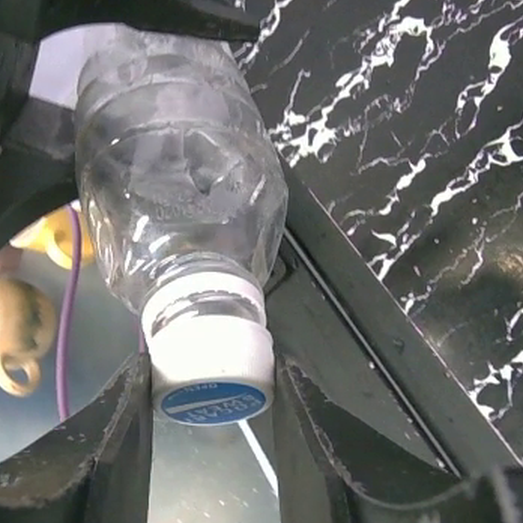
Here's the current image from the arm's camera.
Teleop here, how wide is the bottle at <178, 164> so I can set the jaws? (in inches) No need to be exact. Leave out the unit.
2
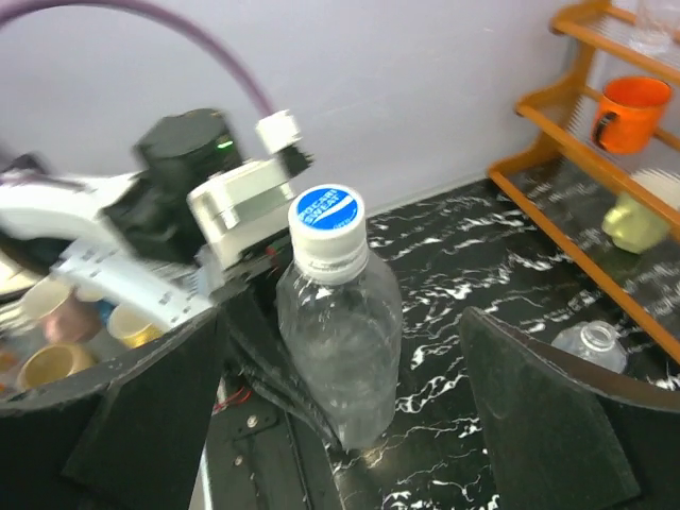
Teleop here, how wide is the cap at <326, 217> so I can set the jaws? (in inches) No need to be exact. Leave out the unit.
1
